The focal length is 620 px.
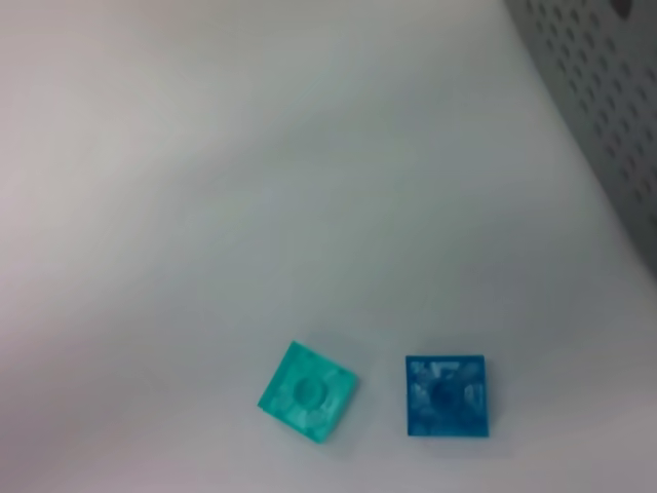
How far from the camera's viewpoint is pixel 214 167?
1.021 feet

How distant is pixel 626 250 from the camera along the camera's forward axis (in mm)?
262

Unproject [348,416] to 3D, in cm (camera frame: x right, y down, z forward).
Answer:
(0.6, 7.0, 26.3)

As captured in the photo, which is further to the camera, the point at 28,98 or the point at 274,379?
the point at 28,98

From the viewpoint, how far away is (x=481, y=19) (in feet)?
1.009

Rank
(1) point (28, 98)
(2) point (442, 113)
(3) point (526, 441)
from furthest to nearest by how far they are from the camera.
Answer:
(1) point (28, 98), (2) point (442, 113), (3) point (526, 441)

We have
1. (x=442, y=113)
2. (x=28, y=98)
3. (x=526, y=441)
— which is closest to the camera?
(x=526, y=441)

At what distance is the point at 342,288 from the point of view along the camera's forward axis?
280mm

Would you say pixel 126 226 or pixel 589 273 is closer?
pixel 589 273

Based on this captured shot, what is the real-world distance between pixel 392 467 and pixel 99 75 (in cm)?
25.5

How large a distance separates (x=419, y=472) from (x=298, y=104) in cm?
18.2

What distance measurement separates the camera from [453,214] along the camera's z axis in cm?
28.1

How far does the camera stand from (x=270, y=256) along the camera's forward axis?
0.956ft

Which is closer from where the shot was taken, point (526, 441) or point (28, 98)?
point (526, 441)

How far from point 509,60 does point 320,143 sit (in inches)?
3.84

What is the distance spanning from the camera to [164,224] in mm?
307

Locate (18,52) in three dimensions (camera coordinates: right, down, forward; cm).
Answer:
(-18.0, -11.3, 35.9)

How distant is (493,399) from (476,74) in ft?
0.497

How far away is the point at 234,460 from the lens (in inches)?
10.48

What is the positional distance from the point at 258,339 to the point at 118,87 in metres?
0.162

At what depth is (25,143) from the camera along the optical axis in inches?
13.31

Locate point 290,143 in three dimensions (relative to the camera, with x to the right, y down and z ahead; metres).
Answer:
(-0.022, -0.053, 0.307)

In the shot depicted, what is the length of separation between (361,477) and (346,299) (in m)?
0.074
